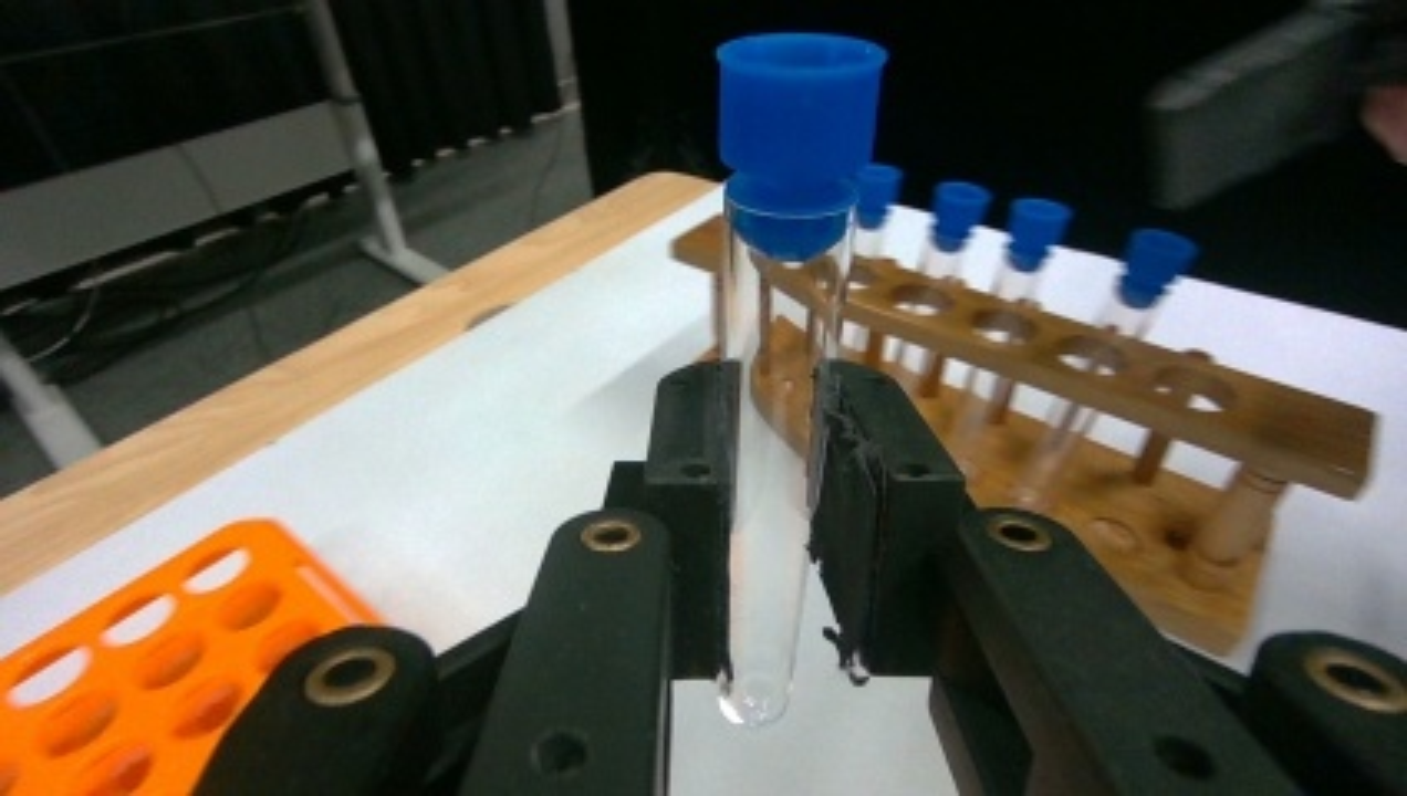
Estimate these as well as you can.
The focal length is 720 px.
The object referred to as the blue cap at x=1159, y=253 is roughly 22 mm long.
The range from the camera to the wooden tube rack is 264 mm.
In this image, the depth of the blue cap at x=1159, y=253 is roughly 209 mm.
